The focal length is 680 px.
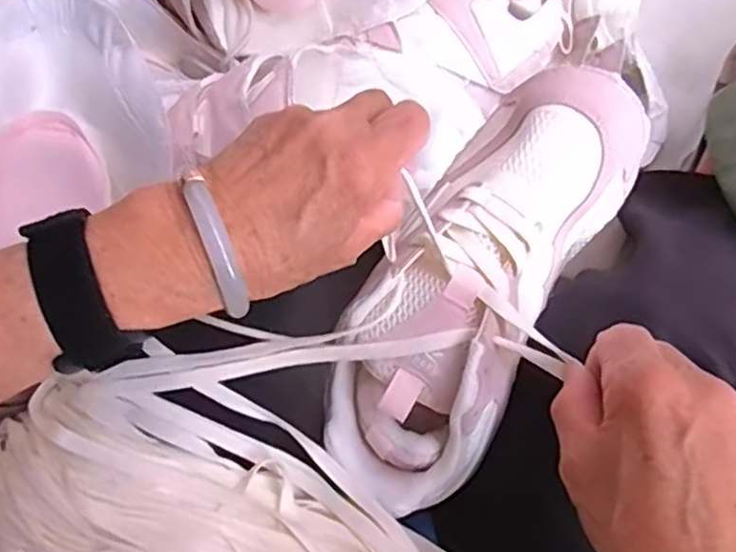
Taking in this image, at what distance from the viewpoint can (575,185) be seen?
34.2 cm

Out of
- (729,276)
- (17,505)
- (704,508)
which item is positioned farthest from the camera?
(729,276)

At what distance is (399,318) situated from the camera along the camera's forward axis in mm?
347

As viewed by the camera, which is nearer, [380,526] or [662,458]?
[662,458]

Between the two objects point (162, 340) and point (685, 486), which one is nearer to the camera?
point (685, 486)

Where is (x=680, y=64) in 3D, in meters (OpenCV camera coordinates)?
(0.364, -0.249, 0.787)

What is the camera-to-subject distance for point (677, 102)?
0.78 metres

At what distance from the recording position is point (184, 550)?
32.9cm

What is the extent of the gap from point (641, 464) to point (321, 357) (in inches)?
6.36

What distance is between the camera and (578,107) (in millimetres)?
338

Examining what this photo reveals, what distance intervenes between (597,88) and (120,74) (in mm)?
269

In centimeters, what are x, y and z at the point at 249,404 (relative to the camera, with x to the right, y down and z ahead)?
(-6.2, 6.6, 35.6)

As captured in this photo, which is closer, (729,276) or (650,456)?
(650,456)

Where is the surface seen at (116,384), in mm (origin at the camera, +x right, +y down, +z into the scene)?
(-128, 54, 343)

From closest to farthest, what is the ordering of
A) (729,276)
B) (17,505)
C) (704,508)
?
(704,508) < (17,505) < (729,276)

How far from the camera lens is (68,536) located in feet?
1.08

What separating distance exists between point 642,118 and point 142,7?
43.8 cm

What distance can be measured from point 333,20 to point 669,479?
476mm

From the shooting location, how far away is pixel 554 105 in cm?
34.0

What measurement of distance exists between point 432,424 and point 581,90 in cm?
19.4

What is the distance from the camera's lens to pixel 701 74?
0.78 m

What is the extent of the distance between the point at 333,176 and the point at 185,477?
0.18 m

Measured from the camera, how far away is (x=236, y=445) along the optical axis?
0.35 metres
